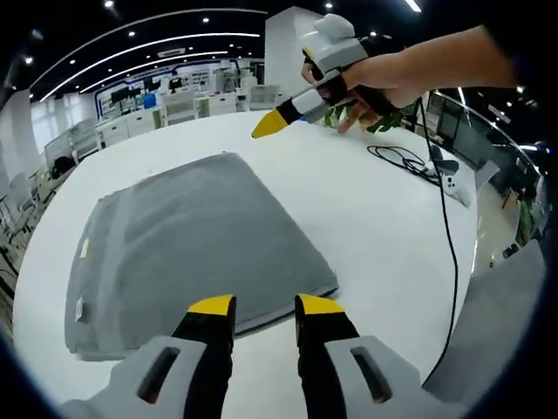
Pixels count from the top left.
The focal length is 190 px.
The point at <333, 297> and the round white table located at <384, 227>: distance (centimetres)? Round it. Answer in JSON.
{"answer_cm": 16}
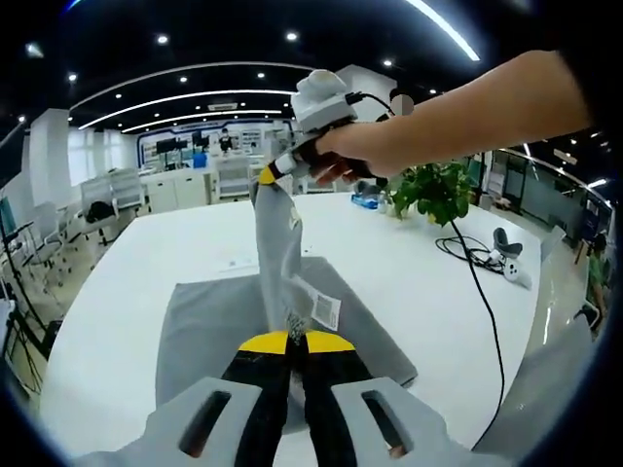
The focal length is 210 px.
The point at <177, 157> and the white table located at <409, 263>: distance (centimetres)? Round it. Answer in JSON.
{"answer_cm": 590}
